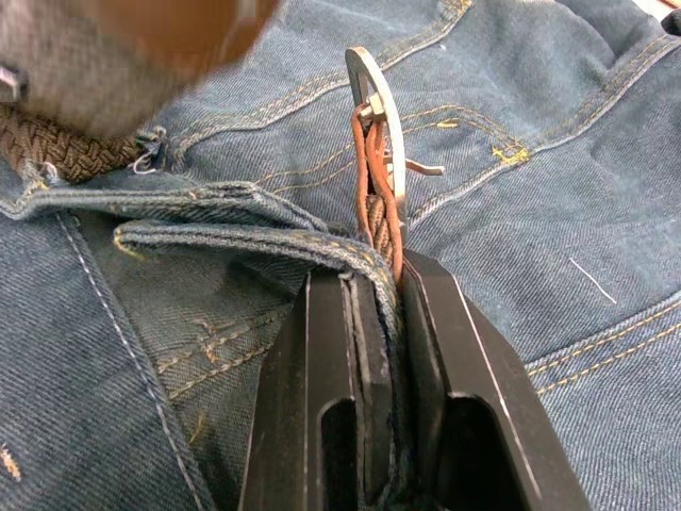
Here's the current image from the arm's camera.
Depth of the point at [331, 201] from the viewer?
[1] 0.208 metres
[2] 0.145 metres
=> [2]
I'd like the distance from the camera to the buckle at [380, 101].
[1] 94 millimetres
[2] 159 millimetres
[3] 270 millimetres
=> [1]
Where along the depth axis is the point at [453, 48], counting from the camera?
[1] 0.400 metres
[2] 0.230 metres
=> [2]
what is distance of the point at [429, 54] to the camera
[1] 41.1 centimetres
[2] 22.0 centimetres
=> [2]
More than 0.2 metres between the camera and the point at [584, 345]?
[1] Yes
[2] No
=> [2]
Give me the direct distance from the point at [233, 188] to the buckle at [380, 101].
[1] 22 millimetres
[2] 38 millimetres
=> [2]
